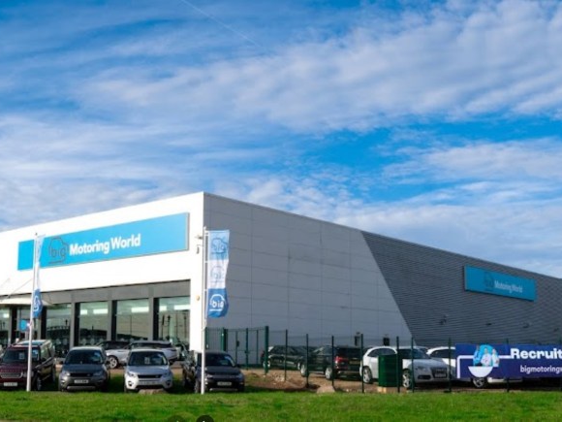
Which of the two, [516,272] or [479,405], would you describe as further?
[516,272]

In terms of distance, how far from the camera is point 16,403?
21156 millimetres

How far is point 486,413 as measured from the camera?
2060 cm

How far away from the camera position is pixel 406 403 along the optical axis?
2311cm

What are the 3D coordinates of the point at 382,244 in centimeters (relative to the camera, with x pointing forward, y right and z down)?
(6249, 722, 243)

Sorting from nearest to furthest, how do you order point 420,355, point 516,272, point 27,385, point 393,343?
1. point 27,385
2. point 420,355
3. point 393,343
4. point 516,272

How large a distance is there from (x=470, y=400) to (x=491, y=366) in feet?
22.5

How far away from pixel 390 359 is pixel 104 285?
27.2 meters

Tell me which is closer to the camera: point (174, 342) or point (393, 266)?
point (174, 342)

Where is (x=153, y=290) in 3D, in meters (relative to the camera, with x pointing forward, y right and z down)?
(51.10, -7.63, 4.77)

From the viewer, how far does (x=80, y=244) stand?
183 ft

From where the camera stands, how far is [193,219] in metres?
48.7

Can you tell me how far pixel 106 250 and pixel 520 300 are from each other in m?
43.2

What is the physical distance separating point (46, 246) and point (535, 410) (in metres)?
43.8

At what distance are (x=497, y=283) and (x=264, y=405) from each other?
58.7 m

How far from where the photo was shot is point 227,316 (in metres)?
48.0

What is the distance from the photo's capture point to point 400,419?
18736mm

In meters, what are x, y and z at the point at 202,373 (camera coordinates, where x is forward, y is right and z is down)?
(28.12, -2.56, 5.35)

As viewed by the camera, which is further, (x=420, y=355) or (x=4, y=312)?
(x=4, y=312)

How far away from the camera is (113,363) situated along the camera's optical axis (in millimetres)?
41984

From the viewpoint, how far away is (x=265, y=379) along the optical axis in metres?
34.5

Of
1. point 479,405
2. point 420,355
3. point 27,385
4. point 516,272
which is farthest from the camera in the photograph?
point 516,272

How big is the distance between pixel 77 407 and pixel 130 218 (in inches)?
1305
